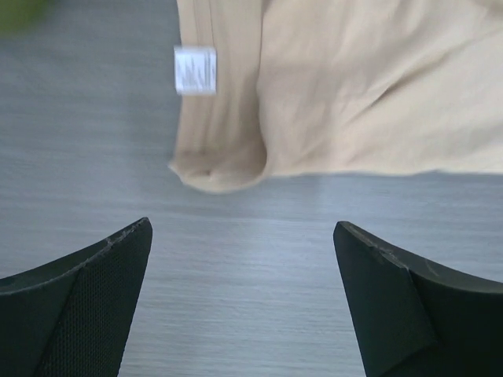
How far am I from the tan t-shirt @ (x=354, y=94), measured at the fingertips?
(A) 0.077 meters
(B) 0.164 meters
B

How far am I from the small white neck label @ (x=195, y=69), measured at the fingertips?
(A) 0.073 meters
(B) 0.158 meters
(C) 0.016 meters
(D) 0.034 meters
B

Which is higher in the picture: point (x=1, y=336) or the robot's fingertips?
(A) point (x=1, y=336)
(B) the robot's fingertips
B

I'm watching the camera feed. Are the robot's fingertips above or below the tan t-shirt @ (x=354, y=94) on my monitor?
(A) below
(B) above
A

